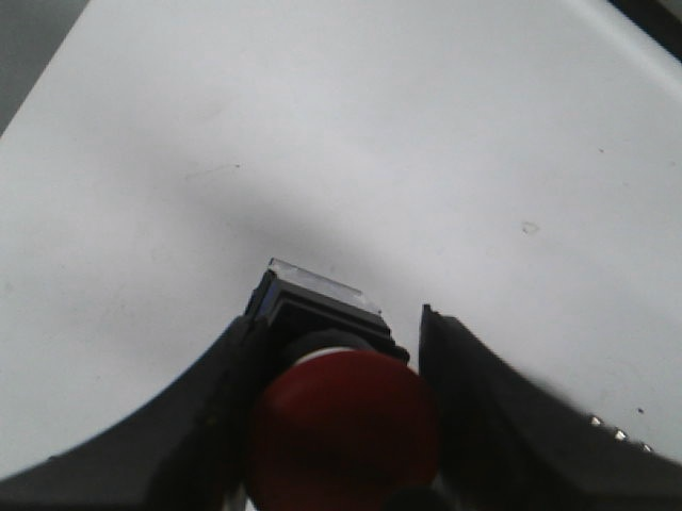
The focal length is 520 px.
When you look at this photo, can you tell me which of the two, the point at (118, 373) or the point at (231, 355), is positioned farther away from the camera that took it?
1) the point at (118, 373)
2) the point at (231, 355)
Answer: 1
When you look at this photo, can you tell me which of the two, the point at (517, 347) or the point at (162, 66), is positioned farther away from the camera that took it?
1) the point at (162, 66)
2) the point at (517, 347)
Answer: 2
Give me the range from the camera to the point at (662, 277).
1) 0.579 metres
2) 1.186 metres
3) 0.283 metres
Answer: 3
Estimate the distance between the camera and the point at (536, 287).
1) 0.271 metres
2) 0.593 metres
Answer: 1
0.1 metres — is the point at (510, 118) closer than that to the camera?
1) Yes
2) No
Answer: 2
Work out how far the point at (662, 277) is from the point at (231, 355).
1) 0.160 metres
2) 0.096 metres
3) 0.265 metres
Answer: 3
